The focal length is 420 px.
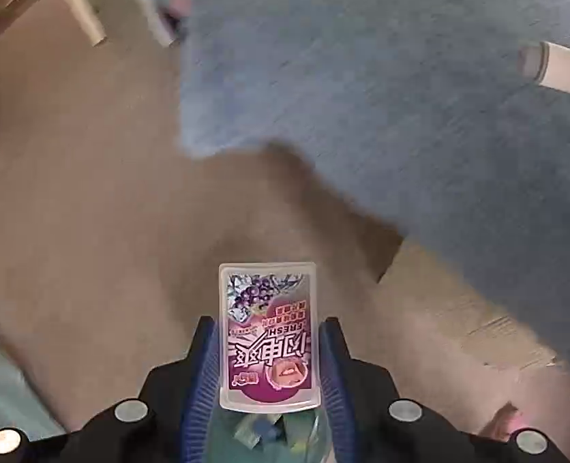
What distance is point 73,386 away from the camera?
86.6 centimetres

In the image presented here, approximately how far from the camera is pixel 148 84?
3.861 ft

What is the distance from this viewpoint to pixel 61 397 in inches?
33.71

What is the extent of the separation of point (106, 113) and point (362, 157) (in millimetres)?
1079

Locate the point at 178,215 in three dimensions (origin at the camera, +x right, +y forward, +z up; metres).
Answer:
(-0.261, 1.008, 0.041)

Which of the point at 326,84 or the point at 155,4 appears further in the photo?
the point at 155,4

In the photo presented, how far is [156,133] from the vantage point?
3.629 ft

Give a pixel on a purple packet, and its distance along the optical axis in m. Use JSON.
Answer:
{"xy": [268, 337], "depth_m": 0.114}

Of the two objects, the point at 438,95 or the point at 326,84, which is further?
the point at 326,84

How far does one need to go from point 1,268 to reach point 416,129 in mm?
1169

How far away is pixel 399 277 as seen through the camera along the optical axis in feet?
2.523

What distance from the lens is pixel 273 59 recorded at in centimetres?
28.0

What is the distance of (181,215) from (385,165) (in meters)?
0.785

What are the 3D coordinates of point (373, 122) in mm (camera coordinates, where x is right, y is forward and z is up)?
(59, 266, 72)

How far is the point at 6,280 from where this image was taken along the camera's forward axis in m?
0.978

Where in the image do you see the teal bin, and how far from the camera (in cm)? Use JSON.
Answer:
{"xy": [267, 456], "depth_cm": 71.8}

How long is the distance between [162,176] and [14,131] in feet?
2.082

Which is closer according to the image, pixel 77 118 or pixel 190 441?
pixel 190 441

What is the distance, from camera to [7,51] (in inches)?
53.44
